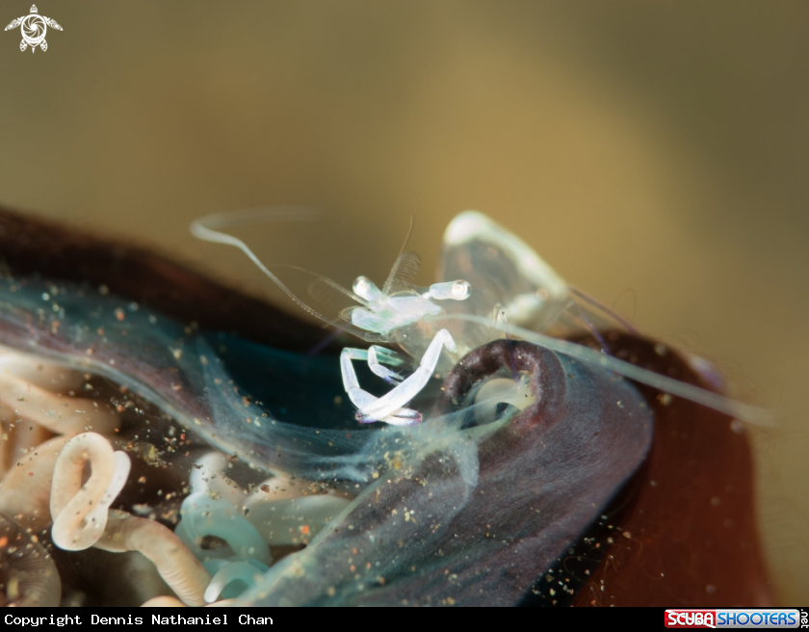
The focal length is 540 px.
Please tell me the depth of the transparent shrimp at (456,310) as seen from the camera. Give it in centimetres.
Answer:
2.7
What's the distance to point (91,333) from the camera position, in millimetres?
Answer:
23
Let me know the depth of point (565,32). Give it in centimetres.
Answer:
3.8
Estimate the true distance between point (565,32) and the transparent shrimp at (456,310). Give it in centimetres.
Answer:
2.4
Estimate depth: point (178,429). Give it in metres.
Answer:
0.022
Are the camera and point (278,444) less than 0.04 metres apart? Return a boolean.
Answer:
True
